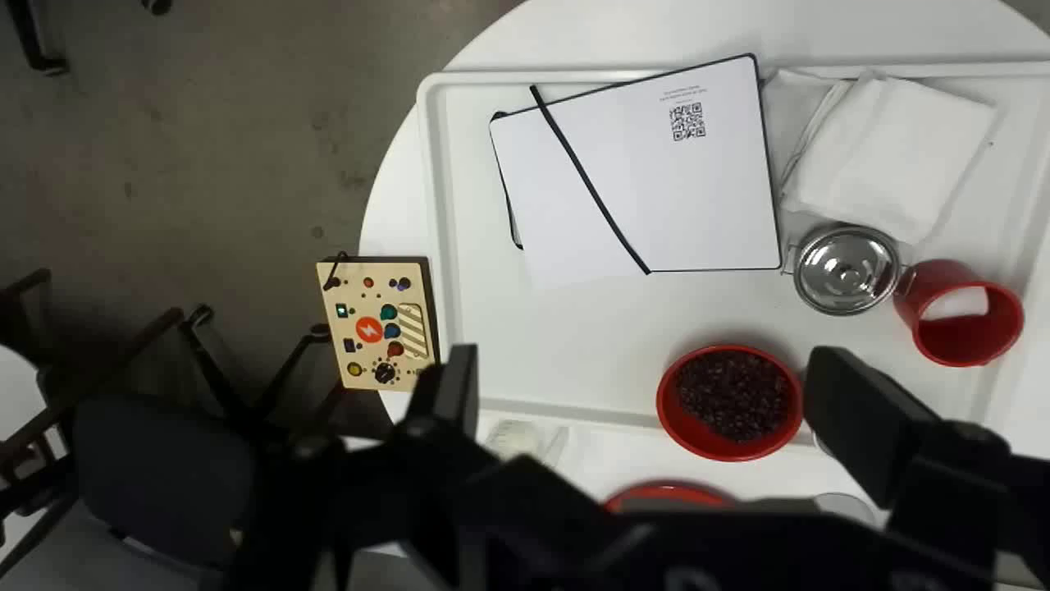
What's the range from the camera to the lidded silver pot seen at [848, 268]? Use a full sentence.
The camera depth at the lidded silver pot seen at [848, 268] is 0.654 meters.
What's the range from the camera to the folded white cloth seen at [897, 152]? Use a full sentence.
The camera depth at the folded white cloth seen at [897, 152] is 0.597 meters.
What's the range from the camera to the red mug seen at [956, 316]? Use a full sentence.
The camera depth at the red mug seen at [956, 316] is 0.653 meters.
What's the range from the camera to the red bowl seen at [729, 403]? Use a full sentence.
The camera depth at the red bowl seen at [729, 403] is 0.747 meters.
Judging by the image, how wide do you think the folded white cloth seen at [897, 152] is? Use a full sentence.
To fit around the folded white cloth seen at [897, 152], the fingers should spread 0.149 meters.
